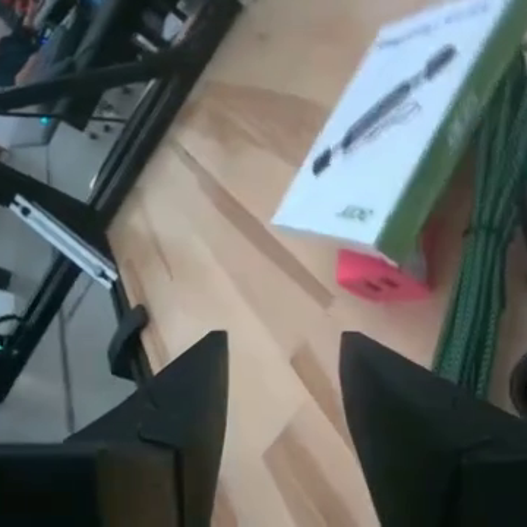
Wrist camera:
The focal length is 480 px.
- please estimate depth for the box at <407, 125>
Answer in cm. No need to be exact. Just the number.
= 19
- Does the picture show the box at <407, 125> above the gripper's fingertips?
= yep
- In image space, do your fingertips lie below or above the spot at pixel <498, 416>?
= above
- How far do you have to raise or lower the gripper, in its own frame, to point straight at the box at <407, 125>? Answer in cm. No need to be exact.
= up 4
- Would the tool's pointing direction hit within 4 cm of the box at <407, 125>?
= nope
